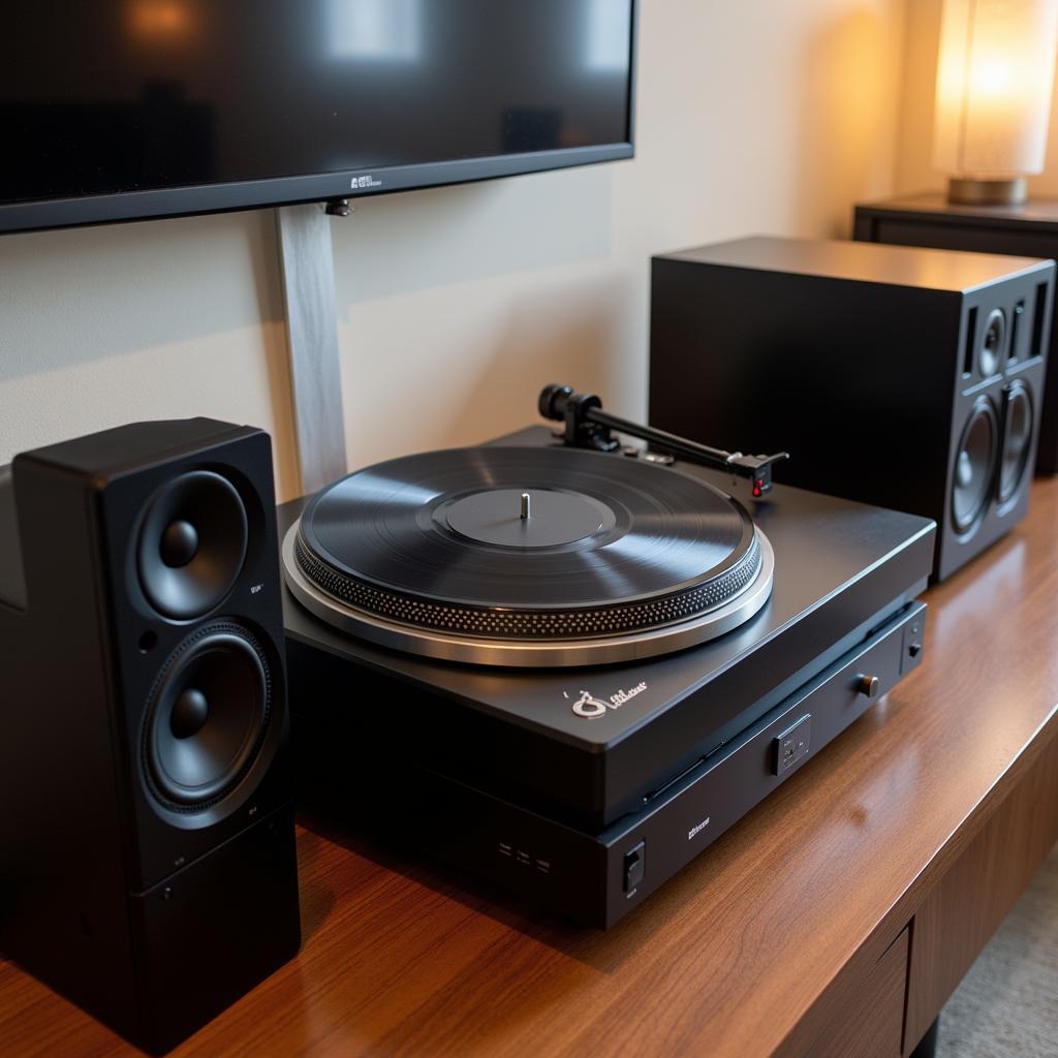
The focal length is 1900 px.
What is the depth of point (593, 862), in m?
1.205
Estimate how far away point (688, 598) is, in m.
1.296
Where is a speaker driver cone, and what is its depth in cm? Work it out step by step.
Location: (207, 716)
Edge pixels: (179, 809), (236, 625)
Span in pixels = √((236 - 179)² + (809 - 625)²) = 193 px
Actual span ≈ 11.7 cm
Depth = focal length · actual span / span in pixels = 1900 · 11.7 / 193 = 115.2 cm
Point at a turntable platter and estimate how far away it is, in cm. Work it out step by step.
Location: (529, 558)
Edge pixels: (283, 549), (770, 562)
Span in pixels = √((770 - 283)² + (562 - 549)²) = 487 px
Actual span ≈ 34.6 cm
Depth = focal length · actual span / span in pixels = 1900 · 34.6 / 487 = 135.0 cm
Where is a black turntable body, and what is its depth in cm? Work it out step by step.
Location: (602, 722)
Edge pixels: (301, 749), (920, 627)
Span in pixels = √((920 - 301)² + (749 - 627)²) = 631 px
Actual span ≈ 42.7 cm
Depth = focal length · actual span / span in pixels = 1900 · 42.7 / 631 = 128.6 cm
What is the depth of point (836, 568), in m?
1.432
